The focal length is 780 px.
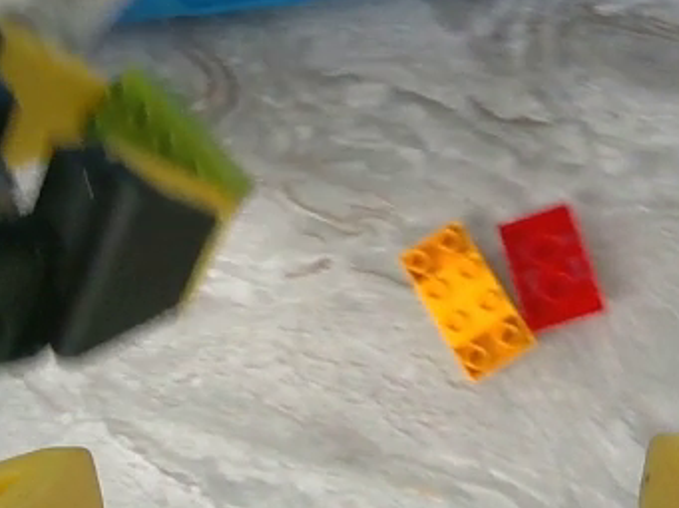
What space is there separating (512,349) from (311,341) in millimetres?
99

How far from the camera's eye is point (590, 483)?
0.316 m

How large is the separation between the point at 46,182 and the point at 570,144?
0.770 feet

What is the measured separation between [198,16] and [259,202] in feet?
0.410

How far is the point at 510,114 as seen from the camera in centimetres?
36.1

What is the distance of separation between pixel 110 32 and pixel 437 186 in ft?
0.761

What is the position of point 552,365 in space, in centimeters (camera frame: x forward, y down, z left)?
(33.0, 4.7, -9.0)

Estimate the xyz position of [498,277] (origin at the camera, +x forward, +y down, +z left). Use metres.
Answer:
(0.346, 0.010, -0.071)

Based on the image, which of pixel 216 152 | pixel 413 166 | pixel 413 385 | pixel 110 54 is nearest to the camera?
pixel 216 152

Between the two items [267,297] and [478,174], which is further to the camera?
[267,297]

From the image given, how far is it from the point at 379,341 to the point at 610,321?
0.102m

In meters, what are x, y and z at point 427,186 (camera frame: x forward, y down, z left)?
(0.368, -0.032, -0.042)

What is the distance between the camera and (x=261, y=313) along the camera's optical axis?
385 mm

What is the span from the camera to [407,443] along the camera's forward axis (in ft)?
1.135

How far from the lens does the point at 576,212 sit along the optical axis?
1.117 ft

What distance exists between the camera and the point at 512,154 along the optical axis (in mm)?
357

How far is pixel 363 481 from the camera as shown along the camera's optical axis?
0.350 m

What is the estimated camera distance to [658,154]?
0.333m

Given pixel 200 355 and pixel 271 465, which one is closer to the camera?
pixel 271 465

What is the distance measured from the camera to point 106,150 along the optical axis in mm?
200

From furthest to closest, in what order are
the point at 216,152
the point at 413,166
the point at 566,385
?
the point at 413,166
the point at 566,385
the point at 216,152

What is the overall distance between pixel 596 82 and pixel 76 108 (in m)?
0.226

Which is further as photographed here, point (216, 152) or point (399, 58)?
point (399, 58)
